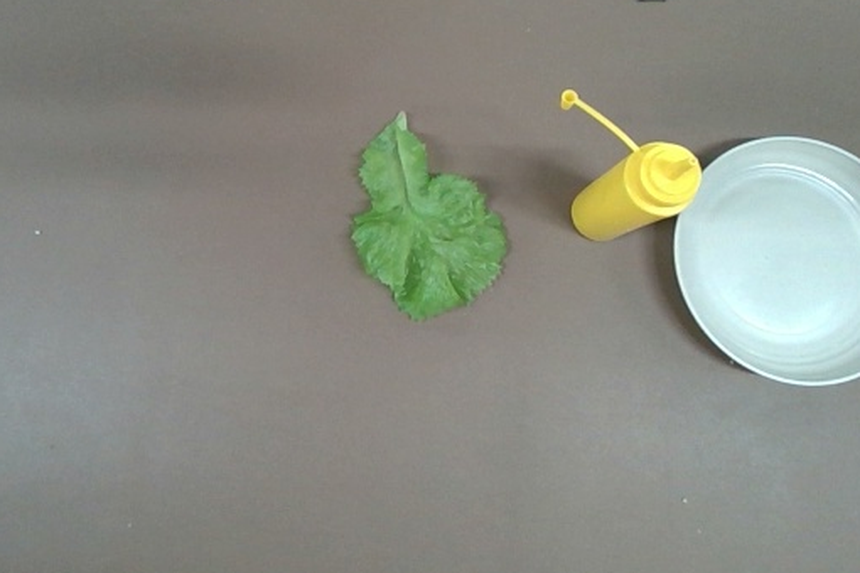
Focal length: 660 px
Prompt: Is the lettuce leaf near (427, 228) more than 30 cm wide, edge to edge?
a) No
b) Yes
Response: a

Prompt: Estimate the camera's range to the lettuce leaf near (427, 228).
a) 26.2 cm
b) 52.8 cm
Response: b

